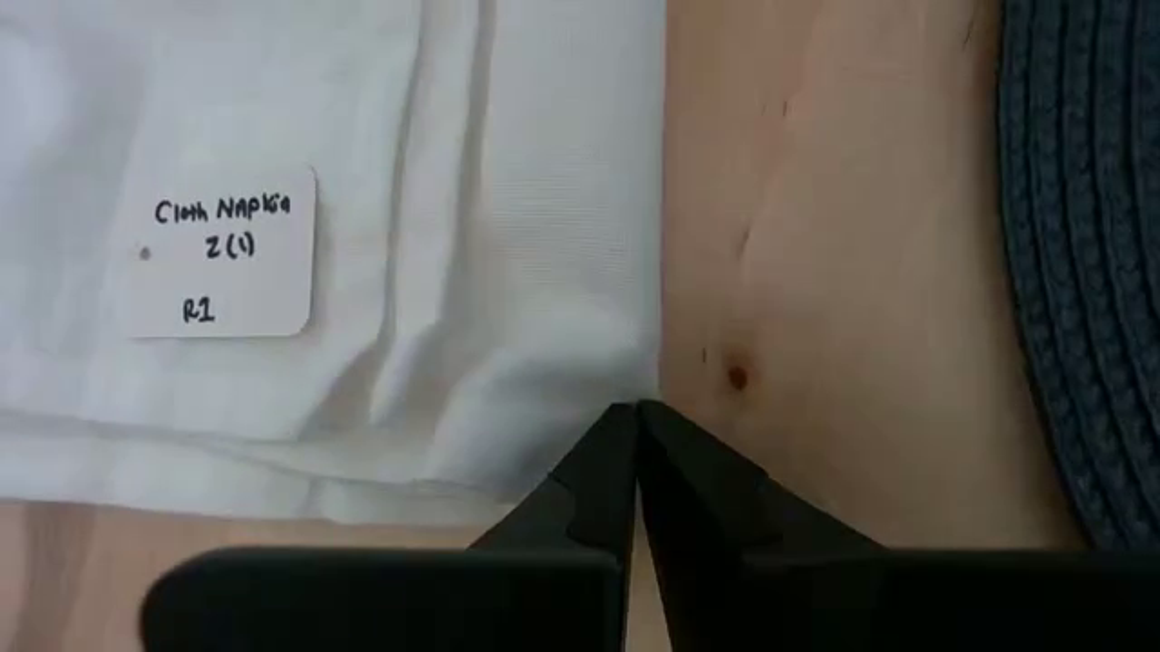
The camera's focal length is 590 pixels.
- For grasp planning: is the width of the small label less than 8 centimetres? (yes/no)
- Yes.
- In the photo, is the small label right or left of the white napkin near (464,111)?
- Left.
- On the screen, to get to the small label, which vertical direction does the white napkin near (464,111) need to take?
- Down.
